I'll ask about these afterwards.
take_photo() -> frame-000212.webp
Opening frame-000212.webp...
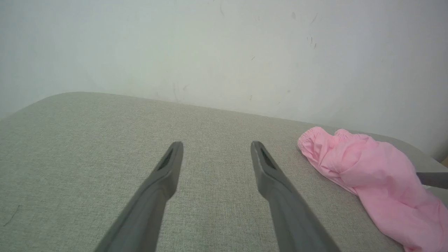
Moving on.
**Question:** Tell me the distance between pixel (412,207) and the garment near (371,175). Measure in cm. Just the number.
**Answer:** 7.0

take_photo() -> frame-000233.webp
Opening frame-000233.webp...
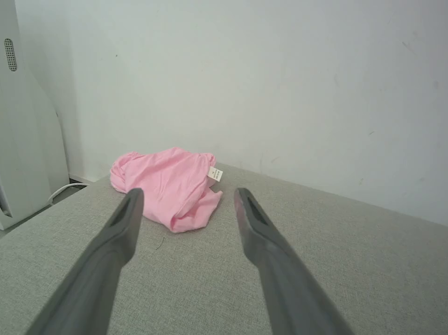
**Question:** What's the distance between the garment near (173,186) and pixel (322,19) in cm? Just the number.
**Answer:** 52.2

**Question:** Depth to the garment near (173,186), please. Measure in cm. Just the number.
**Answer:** 35.7

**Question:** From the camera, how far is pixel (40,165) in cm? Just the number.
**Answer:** 76.9

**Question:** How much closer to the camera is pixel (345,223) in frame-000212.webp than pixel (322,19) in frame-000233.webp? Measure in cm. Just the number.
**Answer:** 34.5

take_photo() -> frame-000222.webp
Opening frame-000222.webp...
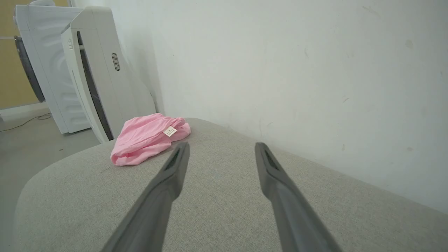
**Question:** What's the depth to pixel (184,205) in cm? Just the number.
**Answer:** 26.3

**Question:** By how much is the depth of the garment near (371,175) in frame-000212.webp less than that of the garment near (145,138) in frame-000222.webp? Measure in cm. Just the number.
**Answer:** 16.6

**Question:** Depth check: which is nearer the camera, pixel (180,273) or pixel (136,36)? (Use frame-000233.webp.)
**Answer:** pixel (180,273)

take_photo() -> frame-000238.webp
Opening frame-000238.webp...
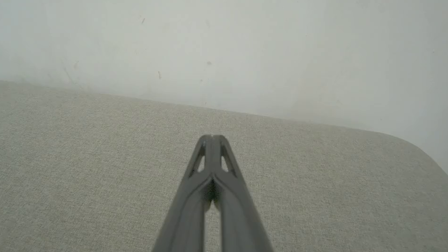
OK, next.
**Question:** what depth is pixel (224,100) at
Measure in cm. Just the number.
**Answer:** 59.5

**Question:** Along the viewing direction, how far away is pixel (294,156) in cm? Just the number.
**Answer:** 34.8

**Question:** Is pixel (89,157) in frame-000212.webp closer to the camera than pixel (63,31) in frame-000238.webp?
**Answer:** Yep

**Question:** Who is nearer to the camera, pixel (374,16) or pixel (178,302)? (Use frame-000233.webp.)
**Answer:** pixel (178,302)

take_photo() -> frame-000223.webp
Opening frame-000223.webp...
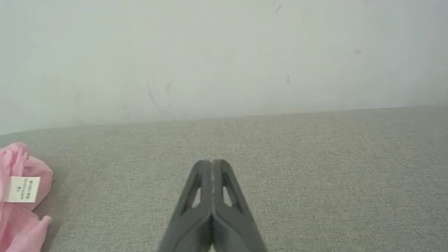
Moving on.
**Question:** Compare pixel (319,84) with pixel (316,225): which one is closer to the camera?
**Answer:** pixel (316,225)

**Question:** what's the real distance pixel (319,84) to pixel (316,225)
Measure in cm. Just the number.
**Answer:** 38.6

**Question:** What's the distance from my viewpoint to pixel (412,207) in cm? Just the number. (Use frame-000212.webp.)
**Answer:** 21.9

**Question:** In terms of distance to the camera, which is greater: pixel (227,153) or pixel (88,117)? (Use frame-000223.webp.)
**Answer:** pixel (88,117)

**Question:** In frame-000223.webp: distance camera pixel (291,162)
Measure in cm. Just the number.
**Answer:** 33.0

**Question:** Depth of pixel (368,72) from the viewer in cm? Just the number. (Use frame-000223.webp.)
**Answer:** 57.3

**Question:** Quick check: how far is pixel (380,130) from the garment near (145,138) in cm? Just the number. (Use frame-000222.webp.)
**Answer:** 55.2

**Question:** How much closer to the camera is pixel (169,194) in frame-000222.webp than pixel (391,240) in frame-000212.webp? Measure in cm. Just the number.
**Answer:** 12.5

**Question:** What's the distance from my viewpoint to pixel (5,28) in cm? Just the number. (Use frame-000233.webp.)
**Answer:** 56.0

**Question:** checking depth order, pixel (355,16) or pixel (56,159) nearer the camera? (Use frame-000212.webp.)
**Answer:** pixel (56,159)

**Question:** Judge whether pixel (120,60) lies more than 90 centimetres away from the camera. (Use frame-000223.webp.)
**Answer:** Nope

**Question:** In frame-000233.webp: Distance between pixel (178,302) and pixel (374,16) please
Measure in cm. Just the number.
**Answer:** 67.2

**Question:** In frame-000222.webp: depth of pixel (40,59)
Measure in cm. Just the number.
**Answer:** 115.4

